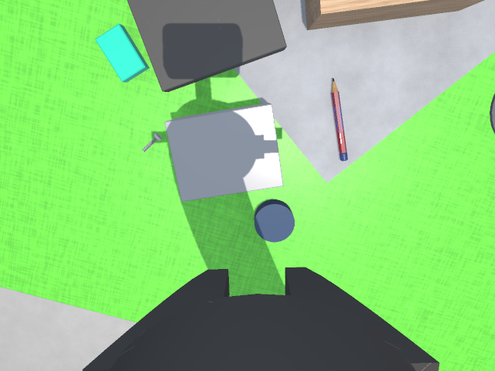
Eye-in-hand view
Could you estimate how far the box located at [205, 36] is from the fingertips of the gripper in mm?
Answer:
296
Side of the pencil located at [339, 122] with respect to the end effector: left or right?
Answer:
right
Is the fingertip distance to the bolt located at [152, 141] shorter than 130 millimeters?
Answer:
No
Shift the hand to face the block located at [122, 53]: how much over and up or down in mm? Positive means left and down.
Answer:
134, -89
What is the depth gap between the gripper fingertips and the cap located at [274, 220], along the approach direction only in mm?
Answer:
275
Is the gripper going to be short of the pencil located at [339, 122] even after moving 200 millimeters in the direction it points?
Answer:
Yes
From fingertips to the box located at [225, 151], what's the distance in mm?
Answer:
227
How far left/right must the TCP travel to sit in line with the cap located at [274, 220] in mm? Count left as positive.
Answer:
-25
